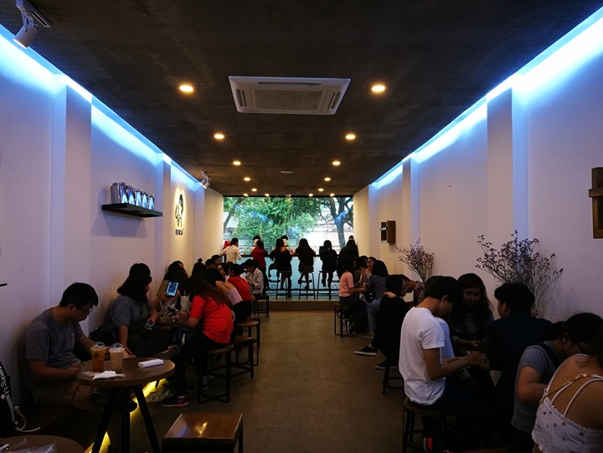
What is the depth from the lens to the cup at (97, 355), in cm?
278.0
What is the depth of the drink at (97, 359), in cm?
278.0
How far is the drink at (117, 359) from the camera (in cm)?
293.3
